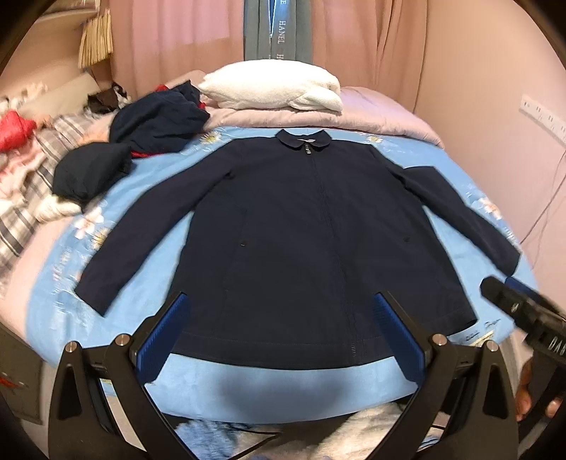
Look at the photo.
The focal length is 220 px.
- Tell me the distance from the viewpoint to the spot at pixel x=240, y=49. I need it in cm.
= 97.2
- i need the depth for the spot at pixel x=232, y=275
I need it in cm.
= 31.0
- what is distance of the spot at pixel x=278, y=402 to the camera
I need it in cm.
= 19.5
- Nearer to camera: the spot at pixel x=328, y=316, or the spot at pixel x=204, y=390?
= spot at pixel x=204, y=390
